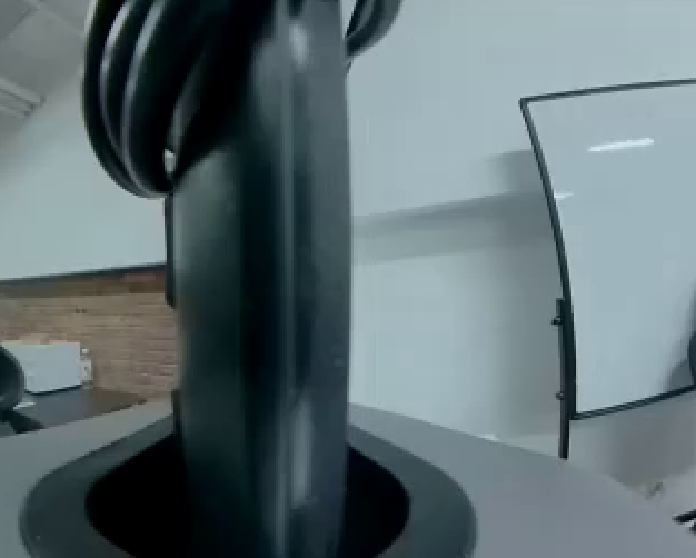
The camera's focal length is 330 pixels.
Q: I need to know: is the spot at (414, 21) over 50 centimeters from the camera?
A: yep
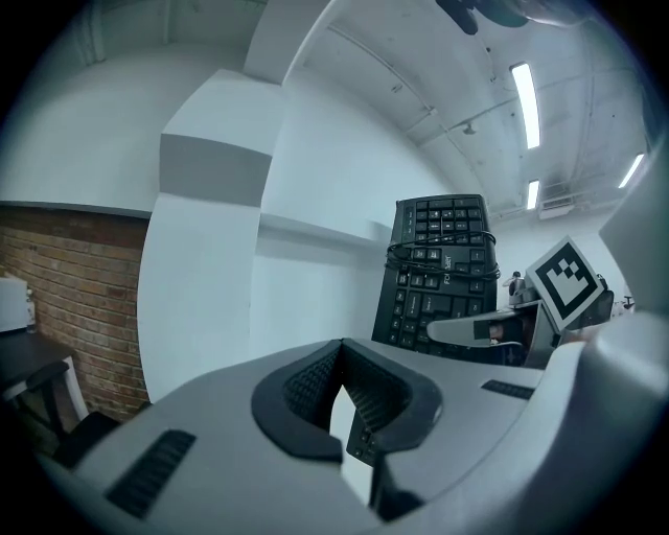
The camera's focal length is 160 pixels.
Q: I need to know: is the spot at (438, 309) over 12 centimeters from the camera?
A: yep
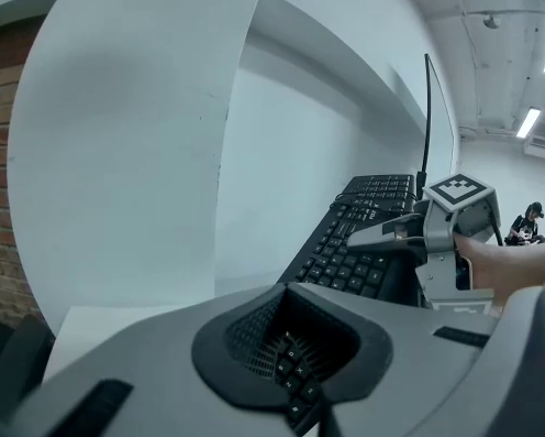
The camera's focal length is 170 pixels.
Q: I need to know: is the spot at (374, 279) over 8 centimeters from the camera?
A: yep
